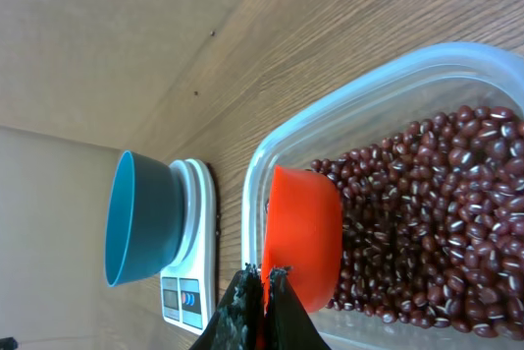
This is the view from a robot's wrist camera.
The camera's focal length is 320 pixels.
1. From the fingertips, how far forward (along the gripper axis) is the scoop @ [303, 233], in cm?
2.4 cm.
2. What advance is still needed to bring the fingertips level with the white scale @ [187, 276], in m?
0.230 m.
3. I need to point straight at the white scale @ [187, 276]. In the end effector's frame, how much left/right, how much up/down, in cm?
Left: 10.2 cm, then down: 20.9 cm.
